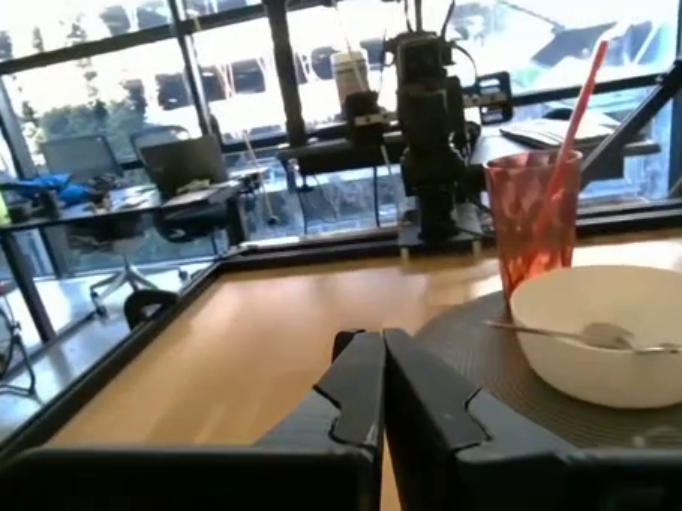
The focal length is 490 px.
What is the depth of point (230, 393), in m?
0.472
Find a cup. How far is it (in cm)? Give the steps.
Position in the image: (532, 212)
Endpoints: (495, 229), (575, 217)
Size in pixels = sqrt((575 - 495)^2 + (229 - 217)^2) = 81 px
True size ≈ 7.6 cm
Distance from the camera = focal length * true size / size in pixels = 490 * 7.6 / 81 = 46.0 cm
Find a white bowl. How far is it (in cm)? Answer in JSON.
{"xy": [661, 304], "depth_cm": 39.8}
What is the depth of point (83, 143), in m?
3.377
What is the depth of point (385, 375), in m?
0.083
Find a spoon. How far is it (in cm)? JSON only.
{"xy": [601, 334], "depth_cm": 41.9}
